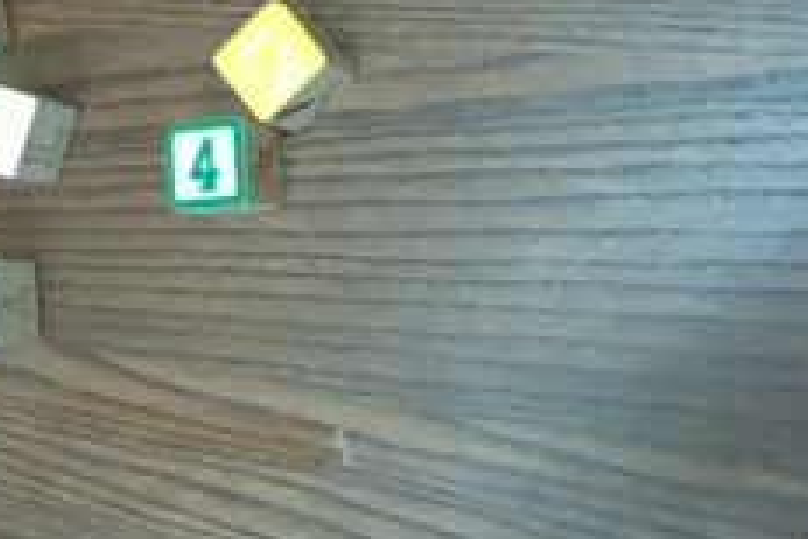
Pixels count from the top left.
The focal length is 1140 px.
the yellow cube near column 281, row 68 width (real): 3.7 cm
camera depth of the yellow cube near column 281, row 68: 36.9 cm
